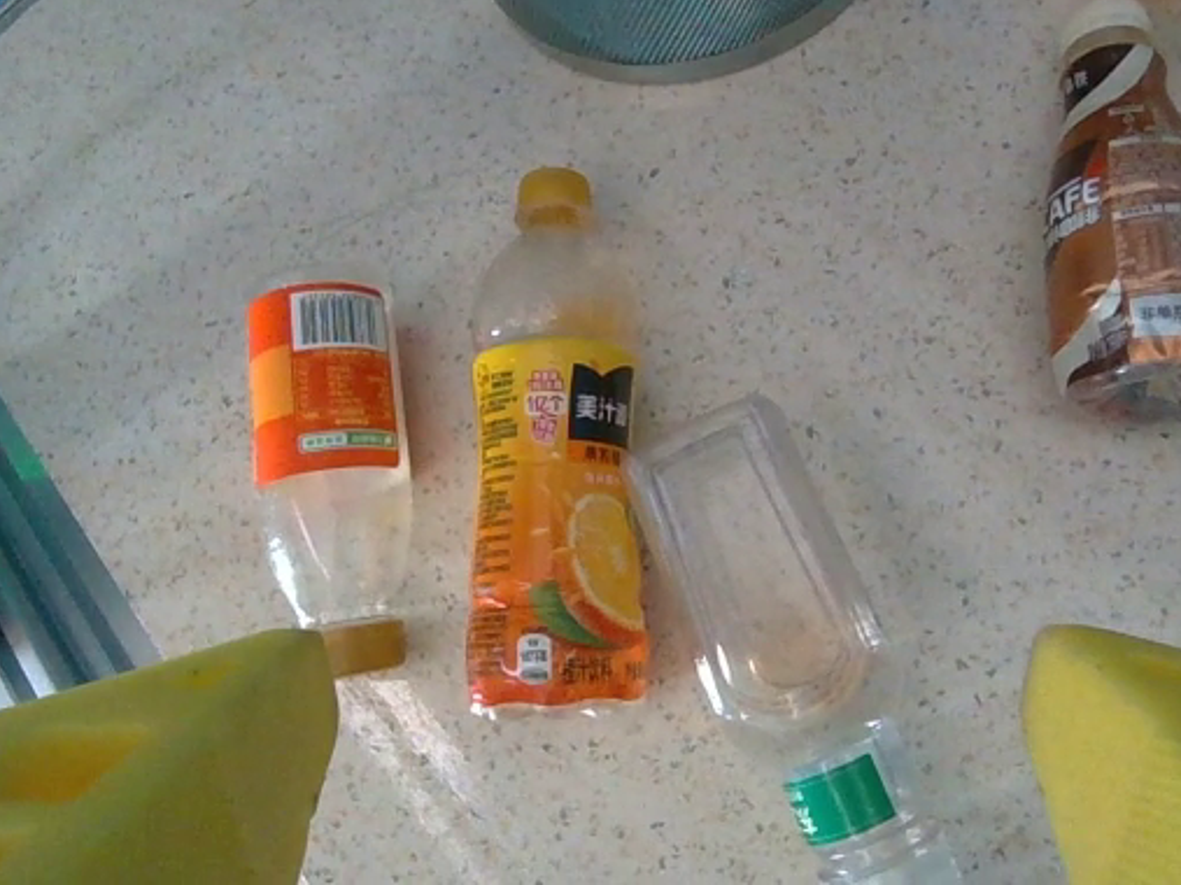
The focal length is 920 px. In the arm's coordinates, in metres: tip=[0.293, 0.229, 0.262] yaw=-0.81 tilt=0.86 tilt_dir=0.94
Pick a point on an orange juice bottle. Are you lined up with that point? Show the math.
Orange juice bottle: at (557, 639)
Spot straight below the gripper: (810, 687)
Gap right in the picture ~ -0.077 m
Gap up in the picture ~ 0.014 m
Picture right, in the arm's axes = (cos(yaw), sin(yaw)) = (cos(-0.81), sin(-0.81)) = (0.689, -0.724)
Picture up, in the arm's axes = (-sin(yaw), cos(yaw)) = (0.724, 0.689)
Move = gap right * picture right + gap up * picture up = -0.077 * (0.689, -0.724) + 0.014 * (0.724, 0.689) = (-0.043, 0.065) m
New position = tip + move = (0.293, 0.229) + (-0.043, 0.065) = (0.250, 0.294) m
Length of the move = sqrt((-0.043)**2 + 0.065**2) = 0.078 m
Lined up (within 0.02 m)? 0.078 >= 0.02, so no
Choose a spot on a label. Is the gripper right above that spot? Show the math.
Label: at (320, 336)
Spot straight below the gripper: (810, 687)
Gap right in the picture ~ -0.176 m
Gap up in the picture ~ 0.127 m
Picture right, in the arm's axes = (cos(yaw), sin(yaw)) = (cos(-0.81), sin(-0.81)) = (0.689, -0.724)
Picture up, in the arm's axes = (-sin(yaw), cos(yaw)) = (0.724, 0.689)
Move = gap right * picture right + gap up * picture up = -0.176 * (0.689, -0.724) + 0.127 * (0.724, 0.689) = (-0.029, 0.215) m
New position = tip + move = (0.293, 0.229) + (-0.029, 0.215) = (0.264, 0.444) m
Length of the move = sqrt((-0.029)**2 + 0.215**2) = 0.217 m
Lined up (within 0.02 m)? 0.217 >= 0.02, so no
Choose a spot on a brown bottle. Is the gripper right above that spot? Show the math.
Brown bottle: at (1154, 336)
Spot straight below the gripper: (810, 687)
Gap right in the picture ~ 0.111 m
Gap up in the picture ~ 0.098 m
Picture right, in the arm's axes = (cos(yaw), sin(yaw)) = (cos(-0.81), sin(-0.81)) = (0.689, -0.724)
Picture up, in the arm's axes = (-sin(yaw), cos(yaw)) = (0.724, 0.689)
Move = gap right * picture right + gap up * picture up = 0.111 * (0.689, -0.724) + 0.098 * (0.724, 0.689) = (0.147, -0.013) m
New position = tip + move = (0.293, 0.229) + (0.147, -0.013) = (0.440, 0.216) m
Length of the move = sqrt(0.147**2 + (-0.013)**2) = 0.148 m
Lined up (within 0.02 m)? 0.148 >= 0.02, so no
